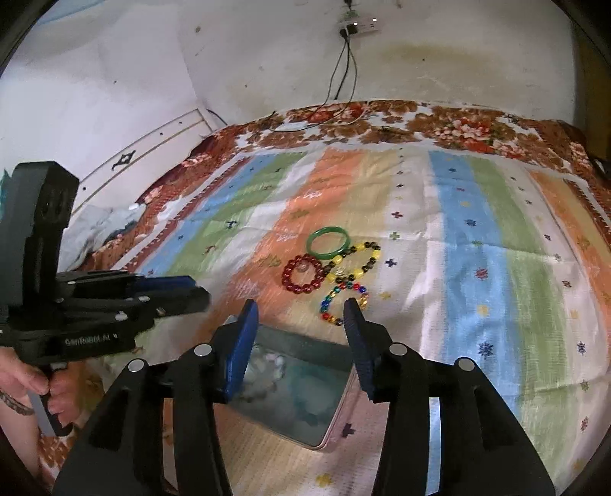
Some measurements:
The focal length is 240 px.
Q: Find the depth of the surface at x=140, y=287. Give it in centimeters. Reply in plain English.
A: Along the camera's viewing axis, the surface at x=140, y=287 is 14.7 cm out.
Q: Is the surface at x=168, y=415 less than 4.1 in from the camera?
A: no
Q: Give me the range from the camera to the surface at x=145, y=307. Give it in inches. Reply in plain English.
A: The surface at x=145, y=307 sits 4.3 in from the camera.
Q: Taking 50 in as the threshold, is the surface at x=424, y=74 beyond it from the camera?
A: no
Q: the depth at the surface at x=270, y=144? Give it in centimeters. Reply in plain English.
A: The surface at x=270, y=144 is at a depth of 90.0 cm.
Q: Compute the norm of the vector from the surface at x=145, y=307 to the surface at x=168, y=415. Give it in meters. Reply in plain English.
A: The real-world distance between the surface at x=145, y=307 and the surface at x=168, y=415 is approximately 0.213 m.
